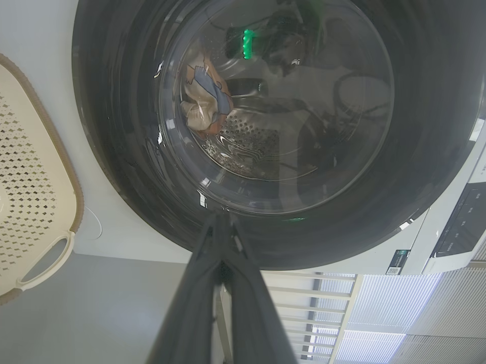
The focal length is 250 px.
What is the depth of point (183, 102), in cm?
39.1
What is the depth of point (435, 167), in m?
0.259
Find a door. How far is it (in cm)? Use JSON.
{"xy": [436, 152], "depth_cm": 25.1}
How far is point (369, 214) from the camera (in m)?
0.322
